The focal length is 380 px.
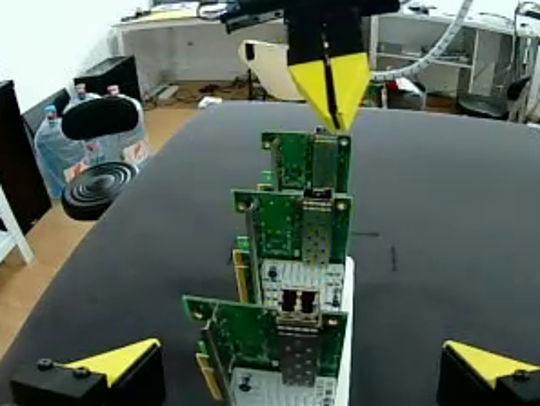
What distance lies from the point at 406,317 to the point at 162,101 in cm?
300.9

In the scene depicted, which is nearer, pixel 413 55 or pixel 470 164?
pixel 470 164

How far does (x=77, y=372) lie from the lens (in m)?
0.071

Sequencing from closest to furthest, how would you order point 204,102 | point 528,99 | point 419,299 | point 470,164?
point 419,299 < point 470,164 < point 204,102 < point 528,99

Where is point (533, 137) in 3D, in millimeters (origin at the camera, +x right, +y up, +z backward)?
(488, 125, -583)

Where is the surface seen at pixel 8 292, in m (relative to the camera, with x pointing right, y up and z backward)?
(-1.130, -0.373, -1.330)

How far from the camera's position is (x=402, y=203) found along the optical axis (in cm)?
44.5

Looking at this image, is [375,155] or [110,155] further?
[110,155]

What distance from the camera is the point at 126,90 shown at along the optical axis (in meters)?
2.412

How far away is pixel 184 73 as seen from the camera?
10.821ft

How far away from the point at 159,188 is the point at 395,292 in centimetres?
32.7

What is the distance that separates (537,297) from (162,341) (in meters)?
0.355

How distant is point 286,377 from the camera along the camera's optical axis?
15.6 centimetres

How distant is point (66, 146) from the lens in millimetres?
1751

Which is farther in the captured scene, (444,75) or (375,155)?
(444,75)

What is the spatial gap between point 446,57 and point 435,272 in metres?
2.567

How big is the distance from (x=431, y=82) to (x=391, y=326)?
2.867 m

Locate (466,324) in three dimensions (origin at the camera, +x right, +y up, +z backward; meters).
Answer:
(0.171, -0.108, -0.292)

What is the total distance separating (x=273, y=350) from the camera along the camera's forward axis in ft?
0.505

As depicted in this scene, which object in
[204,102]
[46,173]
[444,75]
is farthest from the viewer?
[444,75]

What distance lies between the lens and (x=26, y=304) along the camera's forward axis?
1281 mm

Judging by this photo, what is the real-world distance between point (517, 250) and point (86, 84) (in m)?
2.417

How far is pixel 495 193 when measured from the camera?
17.64 inches
